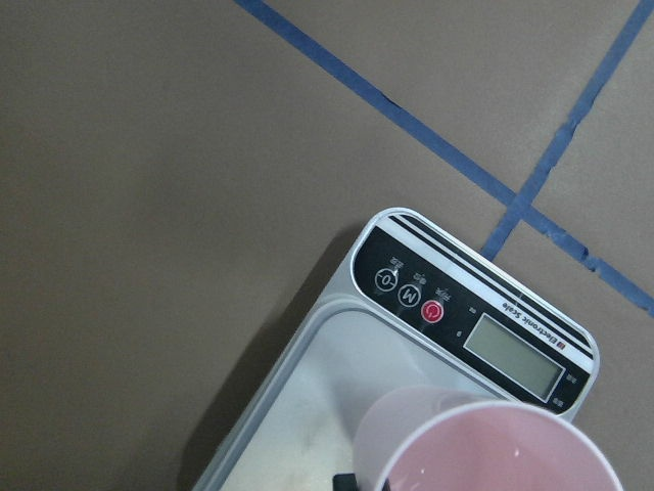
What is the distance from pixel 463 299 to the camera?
248 mm

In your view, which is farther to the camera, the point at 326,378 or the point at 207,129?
the point at 207,129

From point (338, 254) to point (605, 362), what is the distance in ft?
0.552

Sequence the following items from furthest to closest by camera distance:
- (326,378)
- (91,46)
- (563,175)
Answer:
(563,175)
(91,46)
(326,378)

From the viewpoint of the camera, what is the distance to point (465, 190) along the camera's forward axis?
270 mm

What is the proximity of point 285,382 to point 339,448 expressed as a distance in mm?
42

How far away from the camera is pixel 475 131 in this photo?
10.71 inches

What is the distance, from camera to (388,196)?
0.869 ft

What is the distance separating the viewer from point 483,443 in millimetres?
212

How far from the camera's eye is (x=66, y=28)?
249 millimetres

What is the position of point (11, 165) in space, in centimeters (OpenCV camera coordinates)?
(-16.2, -4.3, 24.3)

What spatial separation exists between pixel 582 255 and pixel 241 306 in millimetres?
198

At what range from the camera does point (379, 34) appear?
268 millimetres

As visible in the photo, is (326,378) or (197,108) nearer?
(326,378)

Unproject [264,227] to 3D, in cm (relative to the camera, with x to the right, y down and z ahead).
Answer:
(-3.4, -1.1, 25.6)

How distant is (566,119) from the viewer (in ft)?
0.914

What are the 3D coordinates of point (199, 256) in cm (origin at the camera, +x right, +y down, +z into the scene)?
(-6.8, 0.4, 25.2)

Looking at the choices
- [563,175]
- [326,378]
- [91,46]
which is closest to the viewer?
[326,378]

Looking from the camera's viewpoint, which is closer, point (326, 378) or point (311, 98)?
point (326, 378)

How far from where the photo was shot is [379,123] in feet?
0.872

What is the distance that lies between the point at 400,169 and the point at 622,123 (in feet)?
0.458

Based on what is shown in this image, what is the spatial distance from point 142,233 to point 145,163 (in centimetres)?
3.7

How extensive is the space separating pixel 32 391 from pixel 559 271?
0.957 feet
